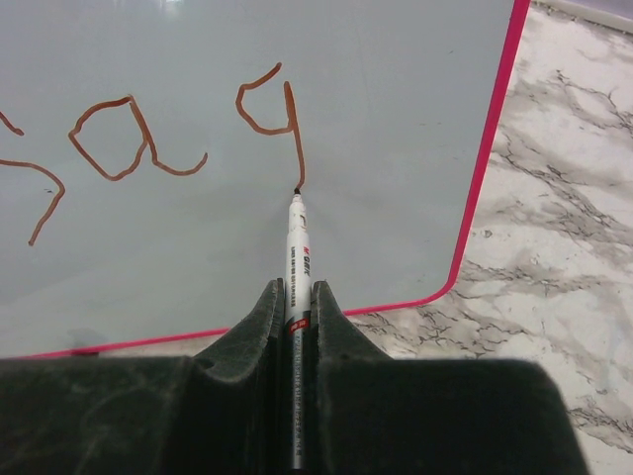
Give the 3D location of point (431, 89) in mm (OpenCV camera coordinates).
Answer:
(48, -64, 164)

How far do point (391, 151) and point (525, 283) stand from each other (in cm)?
19.1

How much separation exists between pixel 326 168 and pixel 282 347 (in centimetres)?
10.4

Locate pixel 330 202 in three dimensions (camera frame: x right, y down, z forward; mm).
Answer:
(6, -19, 195)

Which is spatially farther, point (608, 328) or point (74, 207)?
point (608, 328)

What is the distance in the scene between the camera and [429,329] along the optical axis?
0.291 meters

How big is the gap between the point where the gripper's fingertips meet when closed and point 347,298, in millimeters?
92

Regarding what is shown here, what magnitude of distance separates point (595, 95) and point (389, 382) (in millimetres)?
458

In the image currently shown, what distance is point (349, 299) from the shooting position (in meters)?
0.237

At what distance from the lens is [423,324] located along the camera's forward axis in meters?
0.293

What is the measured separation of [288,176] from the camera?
0.182m

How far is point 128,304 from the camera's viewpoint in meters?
0.236

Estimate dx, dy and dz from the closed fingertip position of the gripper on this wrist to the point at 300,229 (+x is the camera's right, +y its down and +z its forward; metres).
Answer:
(-0.002, -0.024, 0.017)

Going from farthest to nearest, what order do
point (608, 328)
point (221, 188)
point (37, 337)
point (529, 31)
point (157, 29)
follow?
point (529, 31), point (608, 328), point (37, 337), point (221, 188), point (157, 29)

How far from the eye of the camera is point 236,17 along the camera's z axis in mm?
134

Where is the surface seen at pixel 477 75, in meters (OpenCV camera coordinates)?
(0.066, -0.069, 0.161)

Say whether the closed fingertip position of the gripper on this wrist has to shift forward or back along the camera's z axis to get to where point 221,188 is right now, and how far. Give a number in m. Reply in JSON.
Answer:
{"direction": "forward", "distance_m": 0.028}

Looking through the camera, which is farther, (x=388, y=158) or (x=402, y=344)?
(x=402, y=344)

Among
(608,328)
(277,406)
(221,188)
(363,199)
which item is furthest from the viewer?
(608,328)

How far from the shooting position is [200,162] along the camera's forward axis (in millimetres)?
166

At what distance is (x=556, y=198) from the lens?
330 mm

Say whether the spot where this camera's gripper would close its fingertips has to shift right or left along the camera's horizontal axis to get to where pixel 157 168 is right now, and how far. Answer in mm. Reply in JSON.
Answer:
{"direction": "left", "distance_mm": 63}

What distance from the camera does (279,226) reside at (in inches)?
7.78

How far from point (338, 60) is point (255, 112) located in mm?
39

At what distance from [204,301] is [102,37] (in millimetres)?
150

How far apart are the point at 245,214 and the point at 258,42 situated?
7.8 cm

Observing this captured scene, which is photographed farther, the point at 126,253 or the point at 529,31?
the point at 529,31
